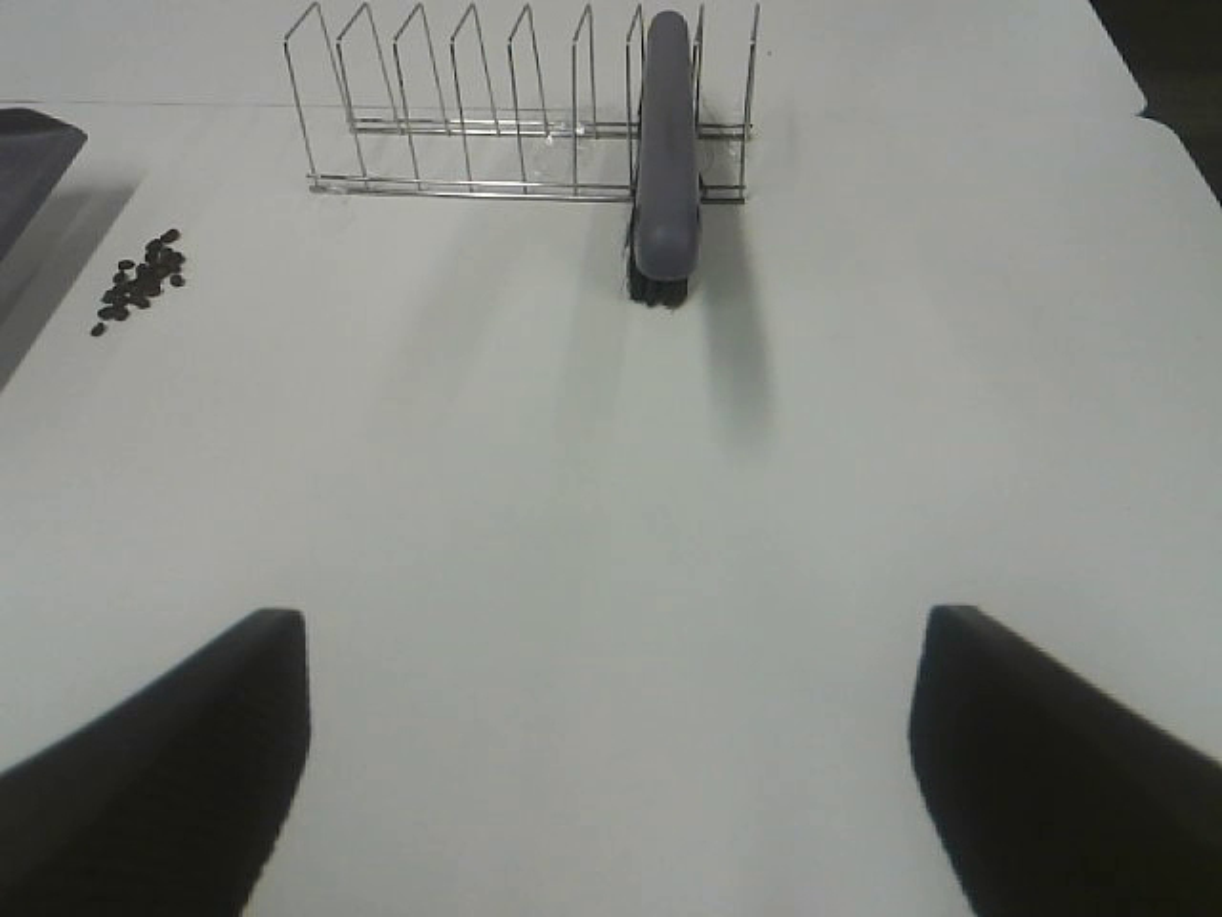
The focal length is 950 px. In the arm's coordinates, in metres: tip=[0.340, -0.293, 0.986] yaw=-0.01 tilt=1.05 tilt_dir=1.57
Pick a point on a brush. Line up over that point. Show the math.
Brush: pixel (665, 151)
Where the gripper would land: below the picture
Error right in the picture ≈ 0.033 m
Error up in the picture ≈ 0.370 m
Picture right, in the arm's axes = (cos(yaw), sin(yaw)) = (cos(-0.01), sin(-0.01)) = (1.000, -0.010)
Picture up, in the arm's axes = (-sin(yaw), cos(yaw)) = (0.010, 1.000)
Move = error right × picture right + error up × picture up = 0.033 × (1.000, -0.010) + 0.370 × (0.010, 1.000) = (0.037, 0.370) m
Target = tip + move = (0.340, -0.293) + (0.037, 0.370) = (0.377, 0.077) m
Distance to move = √(0.037² + 0.370²) = 0.372 m
Lined up already (within 0.02 m)? 0.372 ≥ 0.02, so no
